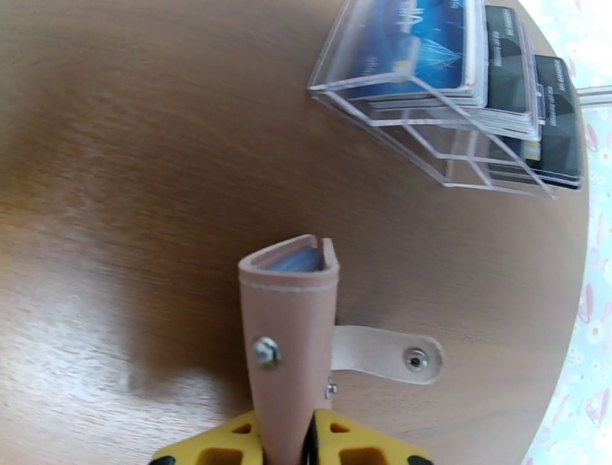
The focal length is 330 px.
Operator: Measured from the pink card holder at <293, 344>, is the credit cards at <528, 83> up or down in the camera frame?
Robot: up
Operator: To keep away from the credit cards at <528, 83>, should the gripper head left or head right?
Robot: left
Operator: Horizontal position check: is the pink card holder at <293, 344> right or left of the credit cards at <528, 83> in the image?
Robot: left
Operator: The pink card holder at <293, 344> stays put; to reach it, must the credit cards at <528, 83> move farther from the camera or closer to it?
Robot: closer
